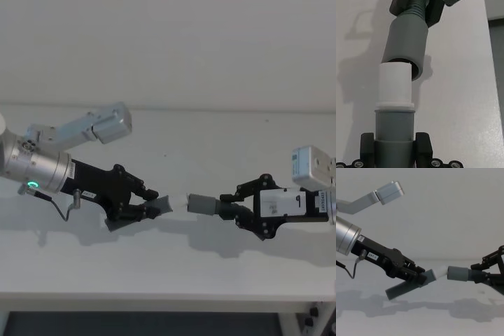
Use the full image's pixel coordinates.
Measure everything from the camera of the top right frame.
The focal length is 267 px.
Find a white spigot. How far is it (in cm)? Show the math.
Location: (395, 85)
Edge pixels: (395, 62), (395, 109)
Size in pixels = 109 - 62 = 47 px
True size: about 3.1 cm
Depth = focal length * true size / size in pixels = 267 * 3.1 / 47 = 17.6 cm
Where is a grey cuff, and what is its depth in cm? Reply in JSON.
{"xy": [394, 125], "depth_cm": 16.9}
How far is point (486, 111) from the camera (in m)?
0.26
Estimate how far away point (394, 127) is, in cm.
16.9
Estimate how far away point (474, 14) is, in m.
0.31
